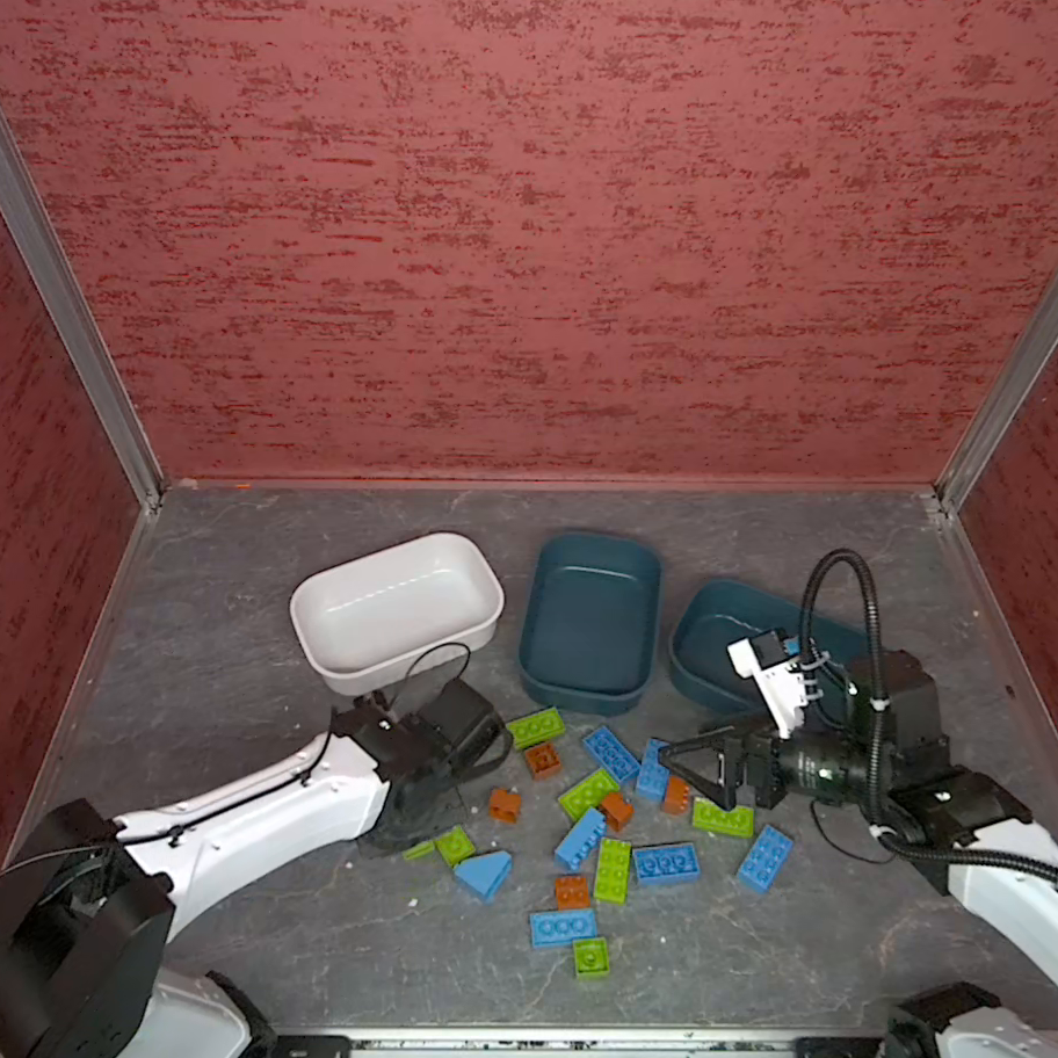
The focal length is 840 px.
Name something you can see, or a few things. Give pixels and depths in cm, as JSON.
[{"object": "orange lego", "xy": [543, 760], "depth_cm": 95.7}, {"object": "blue lego upside down", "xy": [624, 765], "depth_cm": 94.6}, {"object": "orange lego", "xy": [571, 895], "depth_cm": 84.8}, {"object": "blue lego", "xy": [653, 864], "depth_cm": 87.1}, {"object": "blue studded lego", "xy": [650, 784], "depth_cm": 92.9}, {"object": "blue lego", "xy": [549, 928], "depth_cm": 83.5}]
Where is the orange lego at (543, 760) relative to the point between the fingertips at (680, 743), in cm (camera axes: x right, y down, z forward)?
-12.4, 5.4, 16.4
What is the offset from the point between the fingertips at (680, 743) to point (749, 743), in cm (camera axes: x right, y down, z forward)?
4.1, -1.8, -8.8
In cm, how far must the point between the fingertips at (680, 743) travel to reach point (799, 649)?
15.1
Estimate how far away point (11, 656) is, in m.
0.938
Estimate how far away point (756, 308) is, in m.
1.050
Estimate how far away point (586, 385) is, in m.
1.143
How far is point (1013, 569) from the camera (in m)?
1.159
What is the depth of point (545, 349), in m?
1.093
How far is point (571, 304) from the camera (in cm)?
104.1
